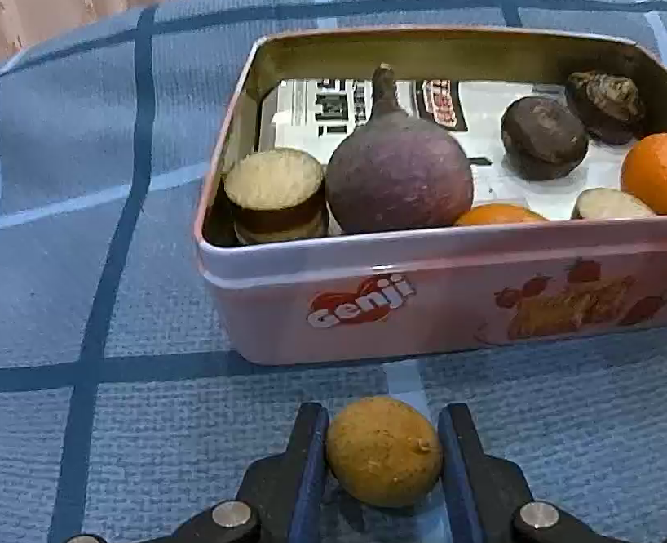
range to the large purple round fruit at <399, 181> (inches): 5.8
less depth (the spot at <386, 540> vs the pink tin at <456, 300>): spot at <386, 540>
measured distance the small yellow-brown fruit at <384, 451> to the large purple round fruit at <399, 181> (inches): 3.1
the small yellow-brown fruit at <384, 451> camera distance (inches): 4.1
